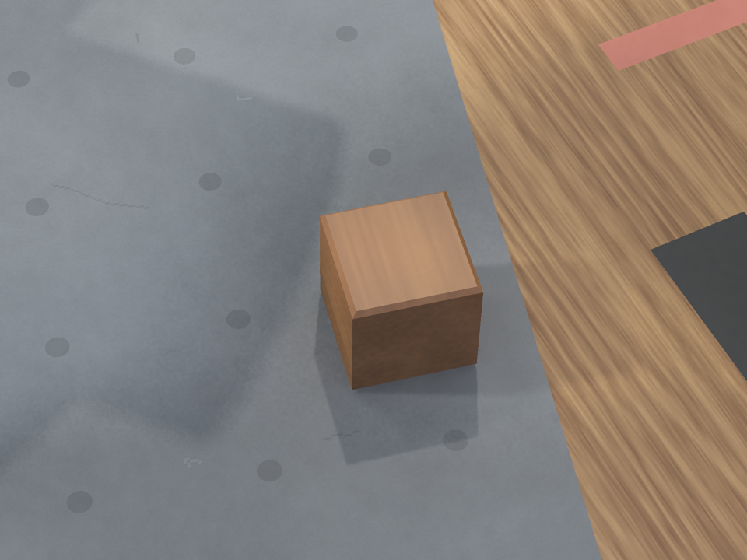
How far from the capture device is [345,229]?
1.896ft

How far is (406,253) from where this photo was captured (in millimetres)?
573

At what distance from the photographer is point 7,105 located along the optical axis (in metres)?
0.648

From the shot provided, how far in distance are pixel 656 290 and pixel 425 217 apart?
7.4cm

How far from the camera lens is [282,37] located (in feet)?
2.186

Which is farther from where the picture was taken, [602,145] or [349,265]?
[602,145]

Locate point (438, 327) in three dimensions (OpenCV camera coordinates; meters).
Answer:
(0.017, 0.012, 0.575)

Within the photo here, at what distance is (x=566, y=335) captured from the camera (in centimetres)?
60.1

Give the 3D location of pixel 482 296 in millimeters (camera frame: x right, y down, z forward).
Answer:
(28, 4, 569)

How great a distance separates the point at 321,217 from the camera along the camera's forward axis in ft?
1.907

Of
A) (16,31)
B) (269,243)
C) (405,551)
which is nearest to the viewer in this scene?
(405,551)

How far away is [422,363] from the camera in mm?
587

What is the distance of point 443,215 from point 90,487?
4.57 inches

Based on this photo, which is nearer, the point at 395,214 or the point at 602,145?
the point at 395,214

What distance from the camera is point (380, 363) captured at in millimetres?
581

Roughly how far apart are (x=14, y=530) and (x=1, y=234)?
0.316 ft

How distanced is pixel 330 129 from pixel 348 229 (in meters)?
0.074

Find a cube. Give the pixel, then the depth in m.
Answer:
(400, 289), 0.566 m
